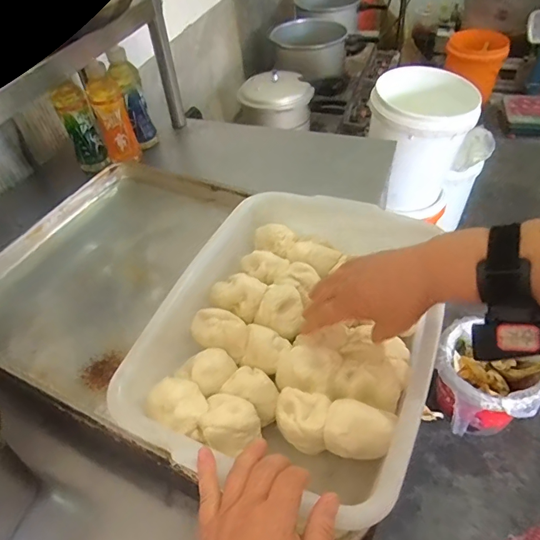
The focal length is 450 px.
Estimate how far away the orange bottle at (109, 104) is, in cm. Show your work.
Edge pixels: (93, 60), (127, 161)
Physical size ≈ 23.1 cm
Size in the image = √((127 - 93)² + (161 - 60)²) = 107 px
Distance = focal length × physical size / size in the image = 450 × 23.1 / 107 = 97.1 cm
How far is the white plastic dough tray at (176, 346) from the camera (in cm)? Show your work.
Edge pixels: (412, 218), (300, 519)
Physical size ≈ 34.6 cm
Size in the image = √((412 - 300)² + (519 - 218)²) = 321 px
Distance = focal length × physical size / size in the image = 450 × 34.6 / 321 = 48.5 cm
